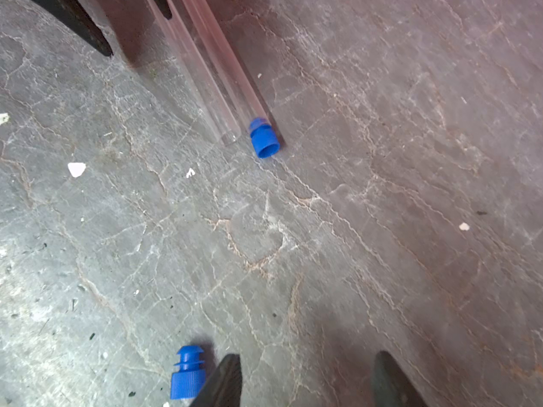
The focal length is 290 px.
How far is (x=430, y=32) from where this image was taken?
23.3cm

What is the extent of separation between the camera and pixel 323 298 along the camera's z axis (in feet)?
0.54

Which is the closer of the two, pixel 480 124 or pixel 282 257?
pixel 282 257

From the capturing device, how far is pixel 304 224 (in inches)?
6.93

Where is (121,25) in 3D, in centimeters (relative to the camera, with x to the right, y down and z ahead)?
(-9.6, -10.8, 20.4)

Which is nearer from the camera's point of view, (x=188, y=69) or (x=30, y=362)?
(x=30, y=362)

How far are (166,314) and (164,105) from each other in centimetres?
11.7

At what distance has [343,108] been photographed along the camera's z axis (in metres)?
0.20

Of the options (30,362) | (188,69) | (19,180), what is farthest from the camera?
(188,69)

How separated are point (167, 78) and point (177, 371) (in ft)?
0.53

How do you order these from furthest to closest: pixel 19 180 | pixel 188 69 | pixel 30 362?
pixel 188 69 → pixel 19 180 → pixel 30 362

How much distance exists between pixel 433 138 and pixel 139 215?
0.20m

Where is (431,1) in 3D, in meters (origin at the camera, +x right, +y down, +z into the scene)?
(0.141, -0.165, 0.243)

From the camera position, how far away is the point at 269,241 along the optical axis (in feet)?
0.56

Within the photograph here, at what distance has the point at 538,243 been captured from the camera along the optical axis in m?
0.19

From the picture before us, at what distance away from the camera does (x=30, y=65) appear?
190 millimetres

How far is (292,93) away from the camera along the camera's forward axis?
7.96 inches

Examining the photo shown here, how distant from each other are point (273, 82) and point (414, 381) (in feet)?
0.65

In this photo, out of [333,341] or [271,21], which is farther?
[271,21]

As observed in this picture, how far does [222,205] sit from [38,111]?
11.5 cm

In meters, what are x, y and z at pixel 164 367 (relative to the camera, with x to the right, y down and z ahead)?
(-0.052, 0.077, 0.149)

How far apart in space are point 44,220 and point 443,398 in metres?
0.24

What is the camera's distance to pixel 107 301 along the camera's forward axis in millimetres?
156
